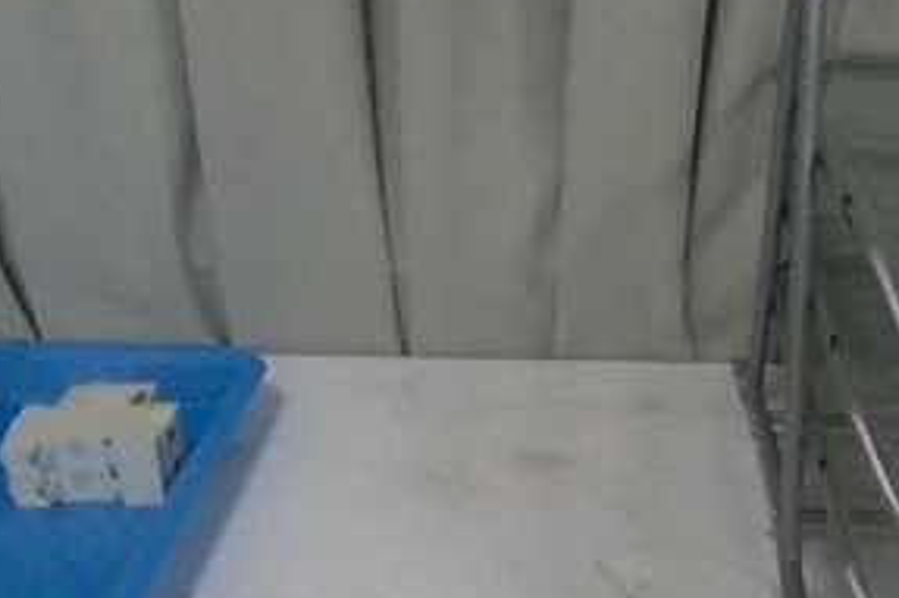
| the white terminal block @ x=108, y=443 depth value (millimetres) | 603 |
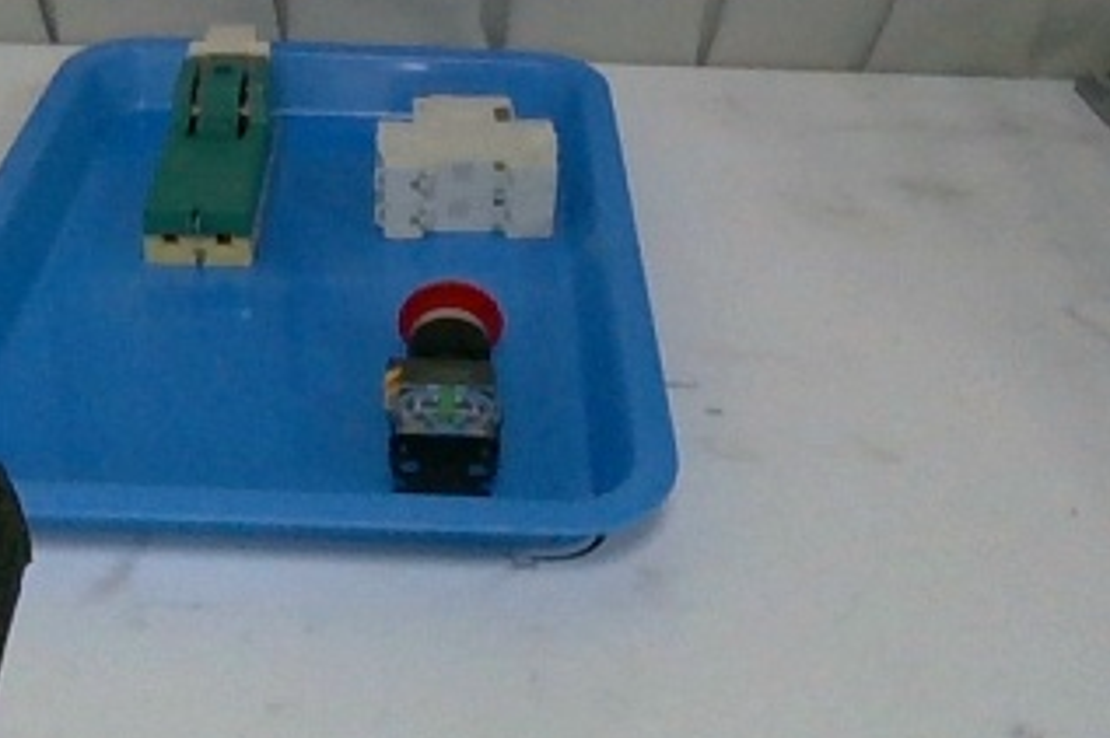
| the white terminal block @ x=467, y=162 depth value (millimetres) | 581 |
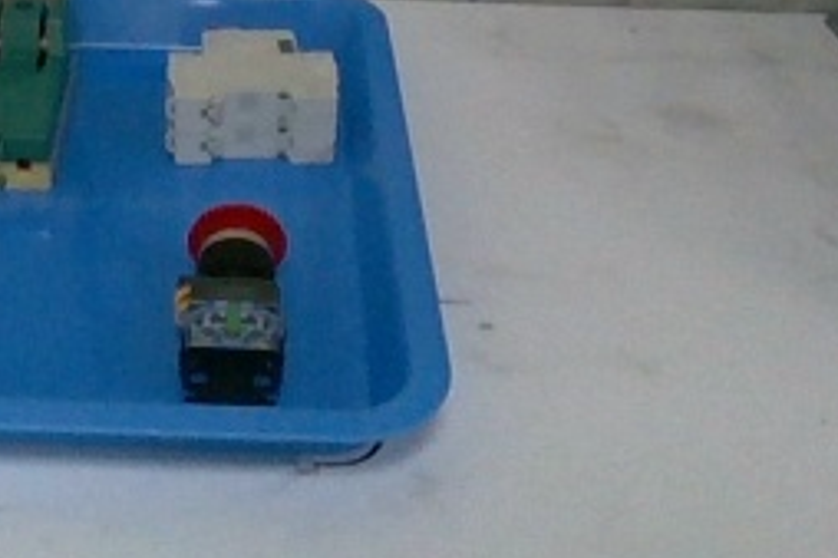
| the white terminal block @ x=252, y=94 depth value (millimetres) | 582 |
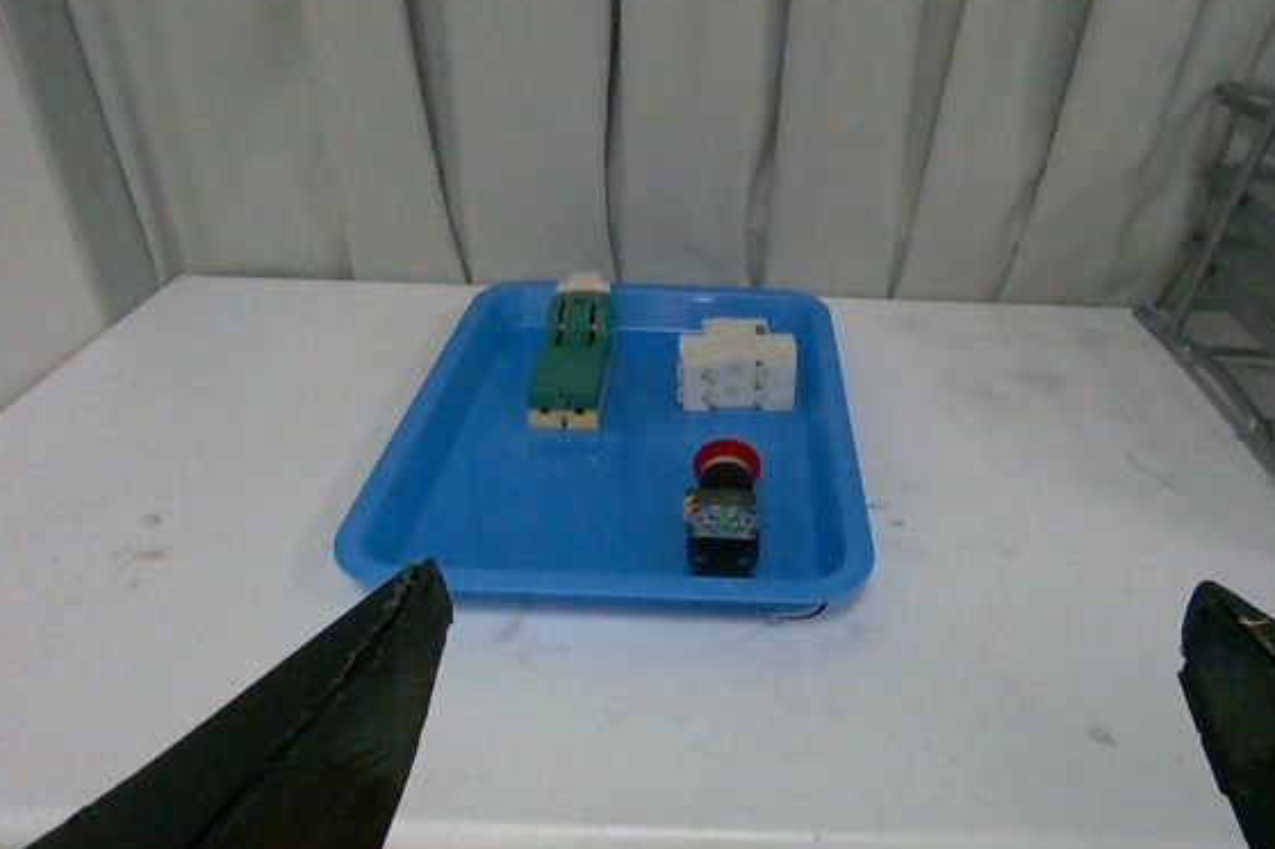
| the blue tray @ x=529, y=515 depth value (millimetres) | 506 |
